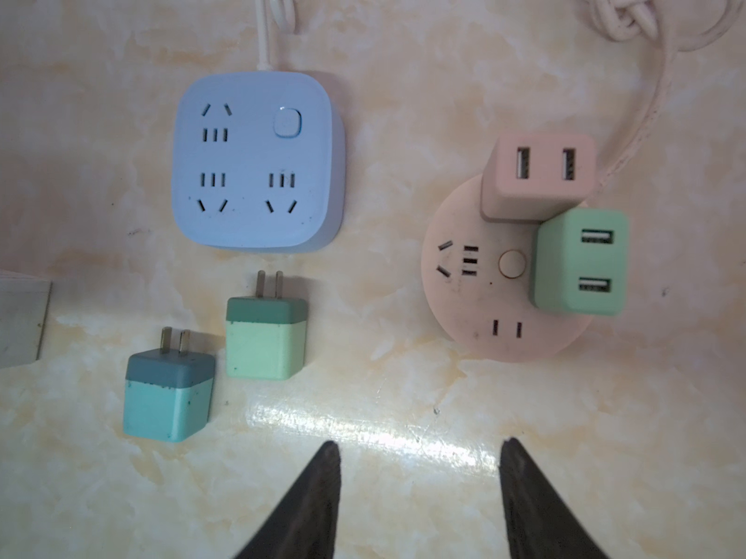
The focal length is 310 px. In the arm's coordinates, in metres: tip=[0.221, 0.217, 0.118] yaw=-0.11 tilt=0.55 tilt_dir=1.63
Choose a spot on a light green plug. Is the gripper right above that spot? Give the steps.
Light green plug: pixel (580, 261)
Spot straight below the gripper: (431, 378)
Gap right in the picture ≈ 0.064 m
Gap up in the picture ≈ 0.059 m
Picture right, in the arm's axes = (cos(yaw), sin(yaw)) = (cos(-0.11), sin(-0.11)) = (0.994, -0.110)
Picture up, in the arm's axes = (-sin(yaw), cos(yaw)) = (0.110, 0.994)
Move = gap right × picture right + gap up × picture up = 0.064 × (0.994, -0.110) + 0.059 × (0.110, 0.994) = (0.070, 0.052) m
Goal = tip + move = (0.221, 0.217) + (0.070, 0.052) = (0.291, 0.269) m
Length of the move = √(0.070² + 0.052²) = 0.087 m
Lined up (within 0.02 m)? 0.087 ≥ 0.02, so no
